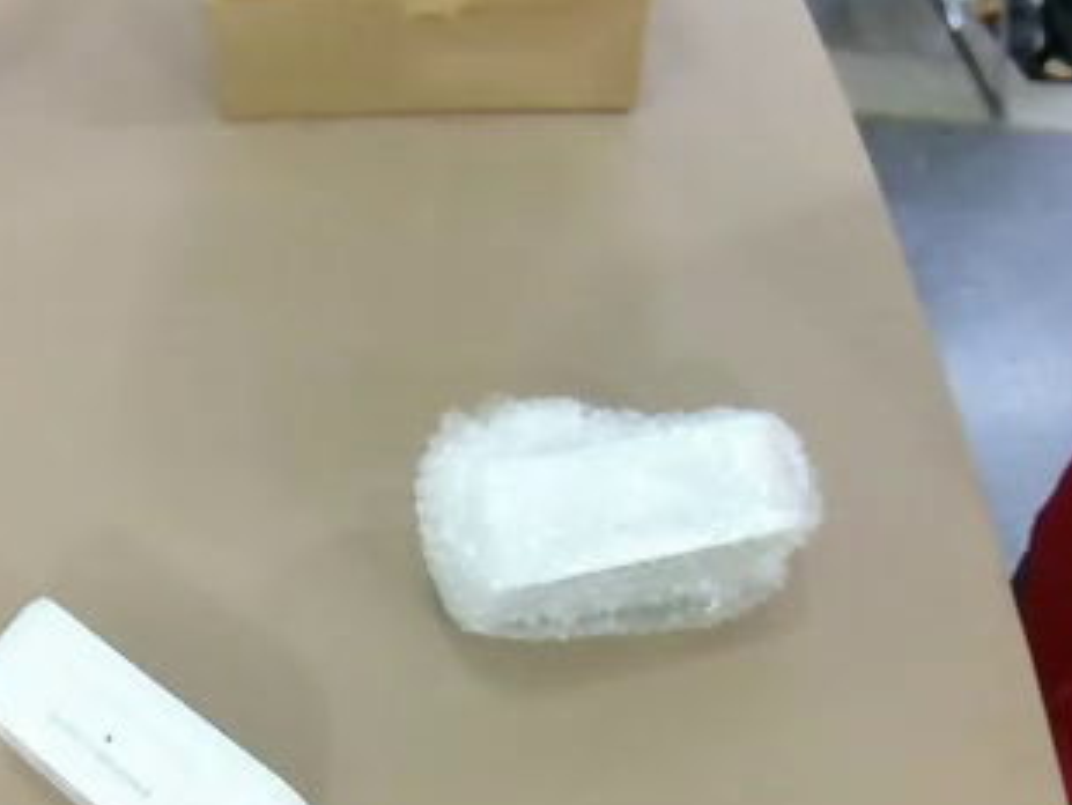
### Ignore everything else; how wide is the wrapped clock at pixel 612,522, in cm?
approx. 8.9 cm

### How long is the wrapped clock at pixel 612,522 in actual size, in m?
approx. 0.155 m

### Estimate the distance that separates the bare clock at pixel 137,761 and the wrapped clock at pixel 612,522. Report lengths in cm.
approx. 19.1 cm

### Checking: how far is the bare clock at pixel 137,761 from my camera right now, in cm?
approx. 41.7 cm

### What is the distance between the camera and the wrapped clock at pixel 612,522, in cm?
approx. 46.3 cm

